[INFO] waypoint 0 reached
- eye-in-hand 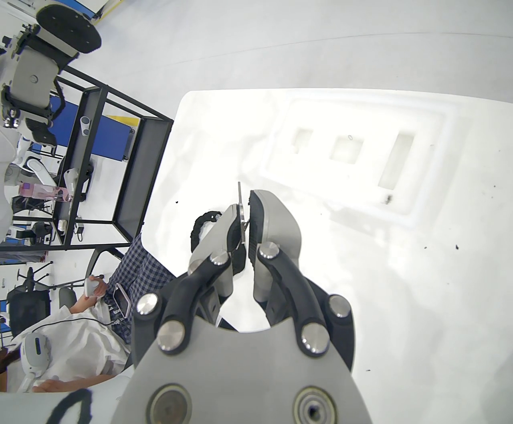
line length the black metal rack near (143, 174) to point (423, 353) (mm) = 1373
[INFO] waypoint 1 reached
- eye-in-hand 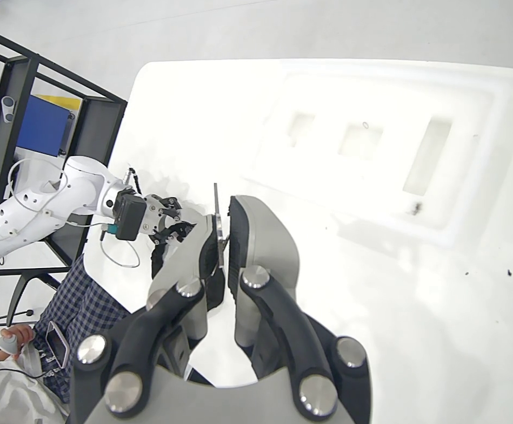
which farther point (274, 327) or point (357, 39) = point (357, 39)
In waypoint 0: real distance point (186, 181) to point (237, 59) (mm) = 1254
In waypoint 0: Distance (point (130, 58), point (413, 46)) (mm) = 3073
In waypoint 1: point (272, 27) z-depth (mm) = 1195
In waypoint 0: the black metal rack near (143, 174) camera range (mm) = 1176
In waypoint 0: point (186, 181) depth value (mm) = 626
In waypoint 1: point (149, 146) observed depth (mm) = 607
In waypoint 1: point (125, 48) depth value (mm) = 1718
